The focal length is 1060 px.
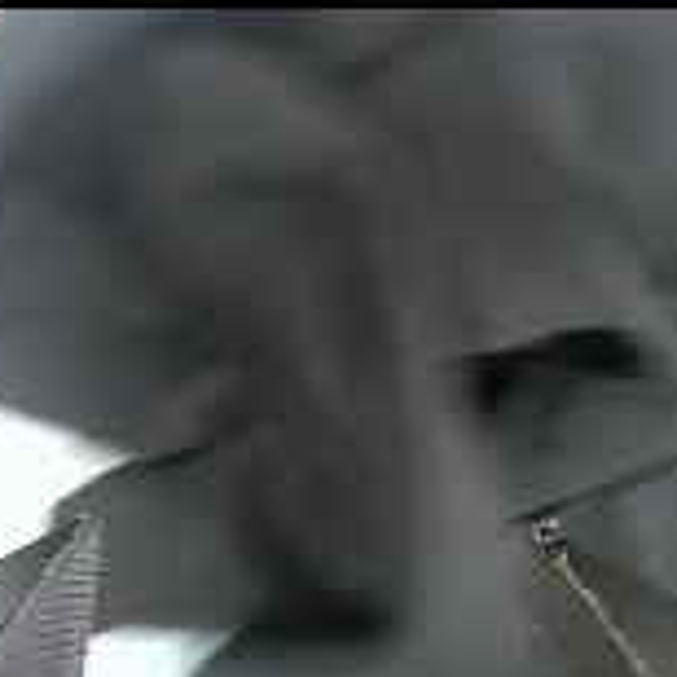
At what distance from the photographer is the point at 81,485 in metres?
0.27

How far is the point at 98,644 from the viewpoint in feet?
0.93

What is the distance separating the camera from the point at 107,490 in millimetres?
271

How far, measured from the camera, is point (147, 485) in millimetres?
272
